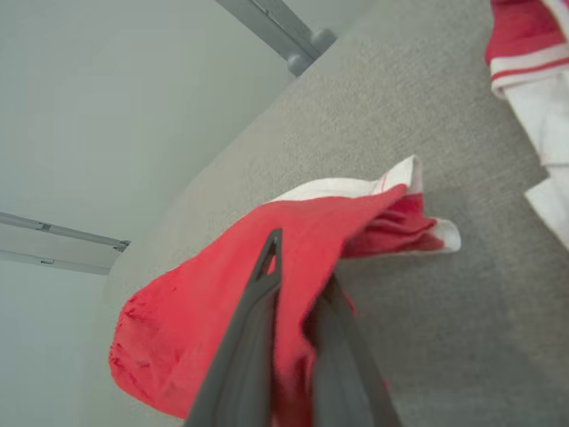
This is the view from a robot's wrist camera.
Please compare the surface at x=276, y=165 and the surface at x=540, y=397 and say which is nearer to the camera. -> the surface at x=540, y=397
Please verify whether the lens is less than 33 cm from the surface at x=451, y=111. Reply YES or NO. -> YES
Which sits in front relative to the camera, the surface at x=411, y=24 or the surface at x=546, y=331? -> the surface at x=546, y=331
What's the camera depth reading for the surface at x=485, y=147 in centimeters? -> 13.0 cm
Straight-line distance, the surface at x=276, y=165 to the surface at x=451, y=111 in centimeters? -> 12.4 cm
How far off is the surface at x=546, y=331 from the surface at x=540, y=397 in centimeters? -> 2.2 cm
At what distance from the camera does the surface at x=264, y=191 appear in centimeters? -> 23.2 cm
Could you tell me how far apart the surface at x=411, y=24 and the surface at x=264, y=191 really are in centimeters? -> 14.9 cm
